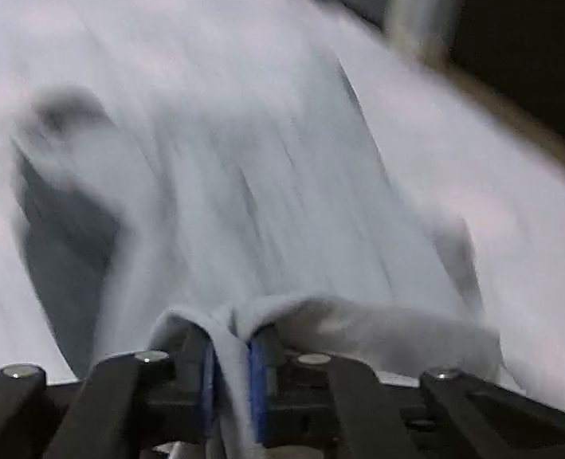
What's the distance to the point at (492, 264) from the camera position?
443 mm
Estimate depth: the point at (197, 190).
409 mm
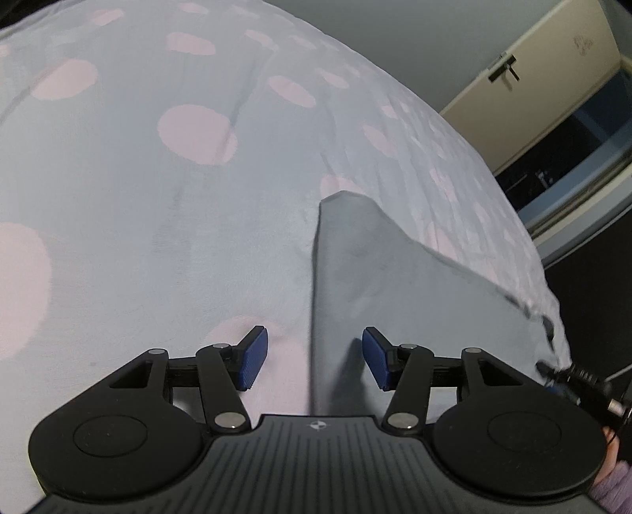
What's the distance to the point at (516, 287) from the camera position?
474 mm
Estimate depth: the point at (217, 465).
46 mm
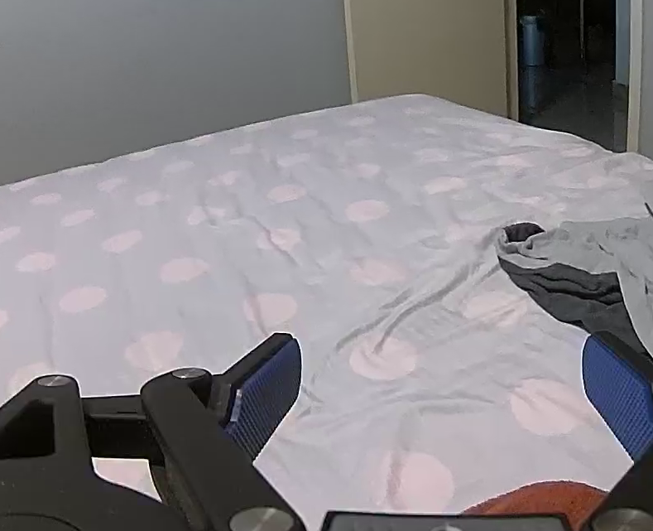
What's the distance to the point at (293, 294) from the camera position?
748 mm
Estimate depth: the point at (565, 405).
516 mm
